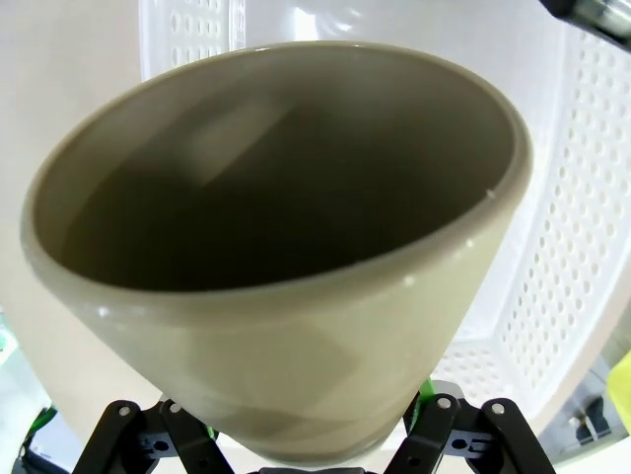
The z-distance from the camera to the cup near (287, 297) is 4.6 cm.
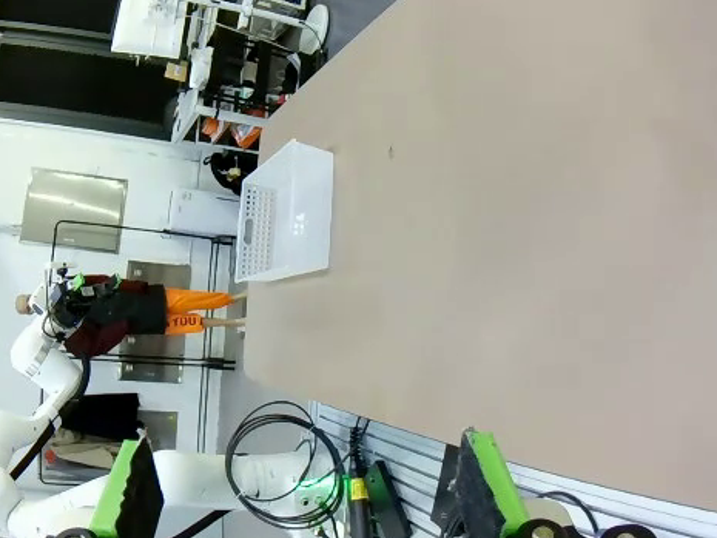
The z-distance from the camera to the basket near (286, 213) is 102.3 cm.
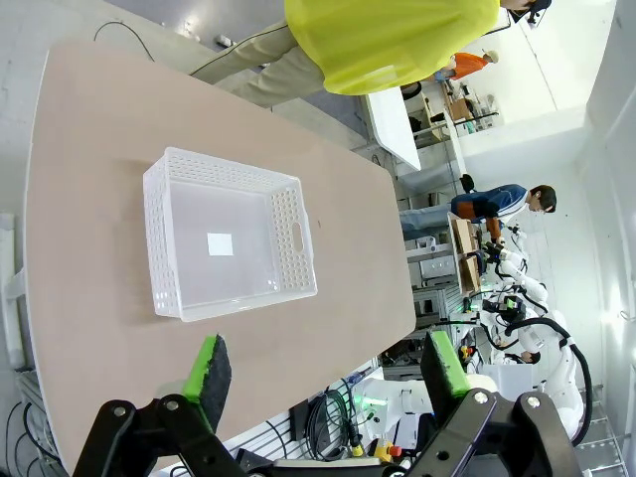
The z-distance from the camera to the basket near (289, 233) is 65.8 cm.
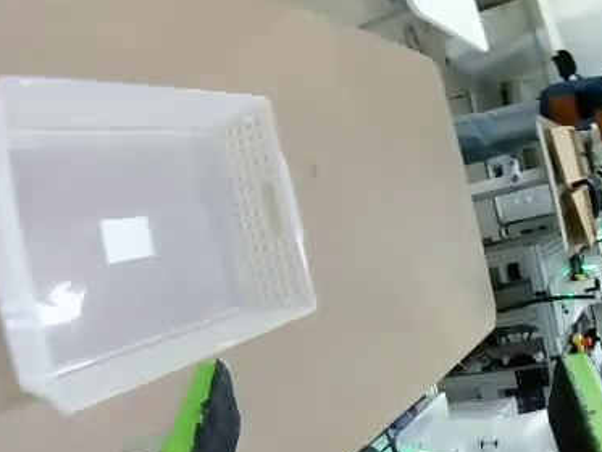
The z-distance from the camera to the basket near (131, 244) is 48.7 cm.
